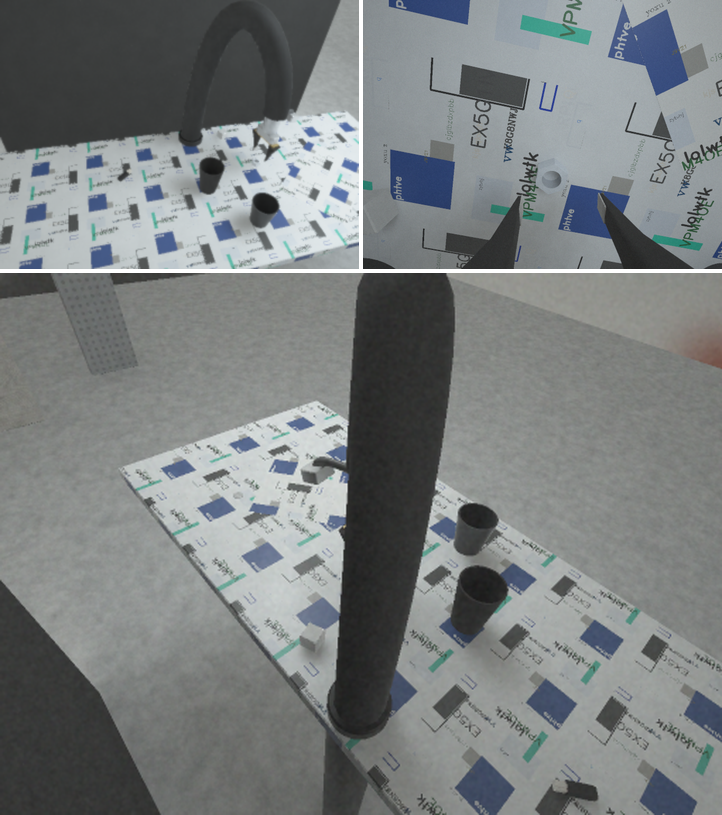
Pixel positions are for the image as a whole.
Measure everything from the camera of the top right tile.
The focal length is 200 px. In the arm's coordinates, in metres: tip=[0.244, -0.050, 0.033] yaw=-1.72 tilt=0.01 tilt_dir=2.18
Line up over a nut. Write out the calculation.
Nut: pixel (553, 184)
Spot straight below the gripper: (556, 172)
Gap right in the image ≈ -0.003 m
Gap up in the image ≈ -0.009 m
Image right, in the arm's axes = (cos(yaw), sin(yaw)) = (cos(-1.72), sin(-1.72)) = (-0.149, -0.989)
Image up, in the arm's axes = (-sin(yaw), cos(yaw)) = (0.989, -0.149)
Move = gap right × image right + gap up × image up = -0.003 × (-0.149, -0.989) + (-0.009) × (0.989, -0.149) = (-0.008, 0.004) m
Goal = tip + move = (0.244, -0.050) + (-0.008, 0.004) = (0.236, -0.046) m
Distance to move = √((-0.008)² + 0.004²) = 0.009 m
Lined up already (within 0.02 m)? 0.009 < 0.02, so yes
